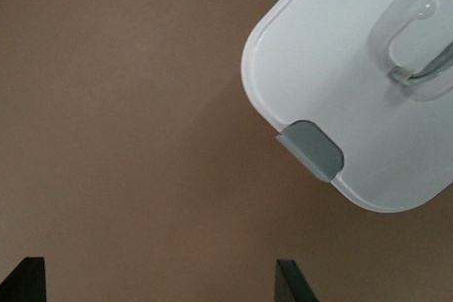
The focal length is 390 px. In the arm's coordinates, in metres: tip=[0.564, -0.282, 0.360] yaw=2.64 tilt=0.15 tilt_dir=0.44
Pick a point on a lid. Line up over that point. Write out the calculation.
Lid: pixel (364, 117)
Spot straight below the gripper: (202, 112)
Gap right in the image ≈ 0.154 m
Gap up in the image ≈ 0.021 m
Image right, in the arm's axes = (cos(yaw), sin(yaw)) = (cos(2.64), sin(2.64)) = (-0.877, 0.481)
Image up, in the arm's axes = (-sin(yaw), cos(yaw)) = (-0.481, -0.877)
Move = gap right × image right + gap up × image up = 0.154 × (-0.877, 0.481) + 0.021 × (-0.481, -0.877) = (-0.145, 0.056) m
New position = tip + move = (0.564, -0.282) + (-0.145, 0.056) = (0.419, -0.226) m
Distance to move = √((-0.145)² + 0.056²) = 0.155 m
Lined up to begin with (within 0.02 m)? 0.155 ≥ 0.02, so no
